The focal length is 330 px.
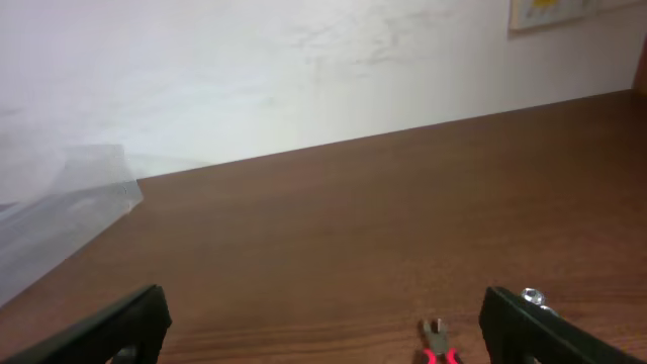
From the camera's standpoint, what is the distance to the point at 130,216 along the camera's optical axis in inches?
20.17

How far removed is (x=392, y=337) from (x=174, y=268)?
26.0cm

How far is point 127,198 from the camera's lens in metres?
0.563

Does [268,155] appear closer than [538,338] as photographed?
No

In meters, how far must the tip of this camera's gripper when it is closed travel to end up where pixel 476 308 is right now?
0.228

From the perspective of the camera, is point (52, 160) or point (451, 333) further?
point (52, 160)

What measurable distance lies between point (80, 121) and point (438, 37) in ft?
2.106

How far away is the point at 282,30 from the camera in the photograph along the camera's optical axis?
51.8 centimetres

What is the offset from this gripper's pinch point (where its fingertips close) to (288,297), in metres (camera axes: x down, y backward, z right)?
(0.078, -0.221, -0.031)

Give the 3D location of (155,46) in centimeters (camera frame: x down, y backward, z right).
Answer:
(-22.0, -53.0, -26.9)

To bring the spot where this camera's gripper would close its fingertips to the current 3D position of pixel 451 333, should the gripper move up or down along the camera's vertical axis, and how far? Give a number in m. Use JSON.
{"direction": "down", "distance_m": 0.085}

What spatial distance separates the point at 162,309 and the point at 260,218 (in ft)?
1.147

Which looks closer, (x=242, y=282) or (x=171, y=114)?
(x=242, y=282)

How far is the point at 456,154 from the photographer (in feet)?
1.615

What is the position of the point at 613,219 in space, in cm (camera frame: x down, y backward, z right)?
(3.9, -32.4, 29.2)

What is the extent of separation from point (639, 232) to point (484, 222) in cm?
13.1

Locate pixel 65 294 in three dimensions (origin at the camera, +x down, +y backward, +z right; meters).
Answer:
(0.132, -0.377, -0.296)

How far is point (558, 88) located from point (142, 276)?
70.2 centimetres

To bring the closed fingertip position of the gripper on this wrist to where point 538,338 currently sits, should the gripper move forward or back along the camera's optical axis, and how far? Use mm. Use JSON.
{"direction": "back", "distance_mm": 25}

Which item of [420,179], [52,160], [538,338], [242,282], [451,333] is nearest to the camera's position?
[538,338]

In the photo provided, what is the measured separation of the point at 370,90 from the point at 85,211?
529 mm

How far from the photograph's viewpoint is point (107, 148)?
61.7cm

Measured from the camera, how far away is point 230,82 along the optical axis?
1.836 ft

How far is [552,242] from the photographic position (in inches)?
12.39

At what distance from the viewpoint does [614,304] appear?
0.822ft

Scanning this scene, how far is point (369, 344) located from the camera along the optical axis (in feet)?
0.851

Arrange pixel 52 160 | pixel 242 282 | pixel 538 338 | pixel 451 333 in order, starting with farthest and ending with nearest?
1. pixel 52 160
2. pixel 242 282
3. pixel 451 333
4. pixel 538 338
